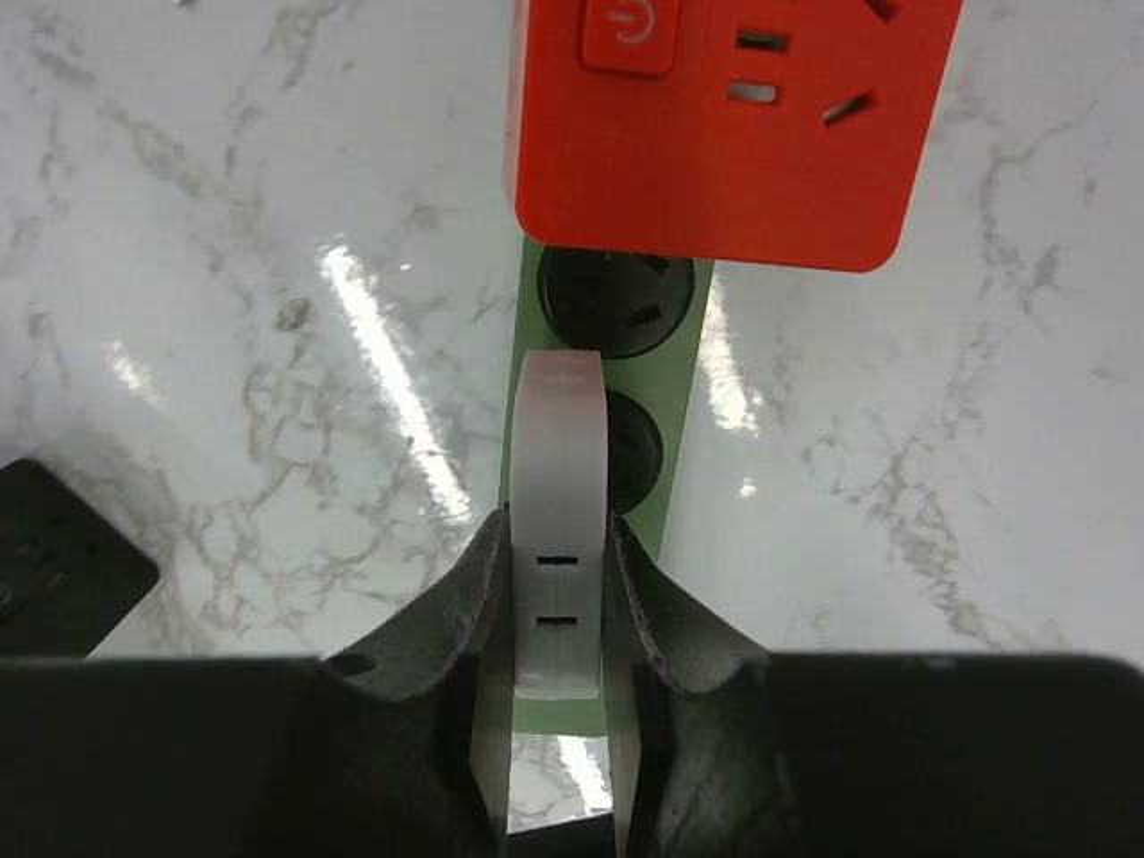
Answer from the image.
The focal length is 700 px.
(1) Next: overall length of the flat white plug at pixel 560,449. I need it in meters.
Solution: ~0.068 m
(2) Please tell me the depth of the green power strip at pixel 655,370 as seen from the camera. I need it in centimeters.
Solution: ~17.3 cm
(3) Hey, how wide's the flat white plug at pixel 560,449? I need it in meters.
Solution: ~0.017 m
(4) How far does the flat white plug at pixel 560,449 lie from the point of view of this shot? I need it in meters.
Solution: ~0.122 m
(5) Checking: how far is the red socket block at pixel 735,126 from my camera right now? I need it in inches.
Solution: ~4.6 in
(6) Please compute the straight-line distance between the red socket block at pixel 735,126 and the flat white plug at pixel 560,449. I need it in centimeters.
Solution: ~6.2 cm
